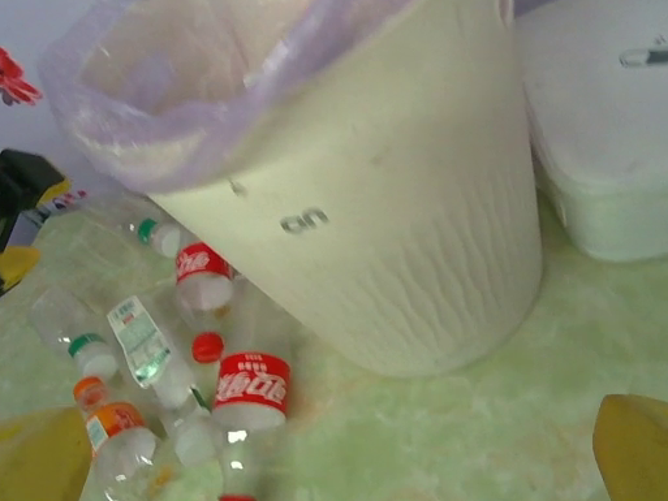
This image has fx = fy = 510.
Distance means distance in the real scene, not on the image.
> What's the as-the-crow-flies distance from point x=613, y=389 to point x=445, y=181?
9in
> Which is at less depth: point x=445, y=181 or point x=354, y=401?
Point x=445, y=181
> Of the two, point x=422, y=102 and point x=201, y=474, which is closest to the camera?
Point x=422, y=102
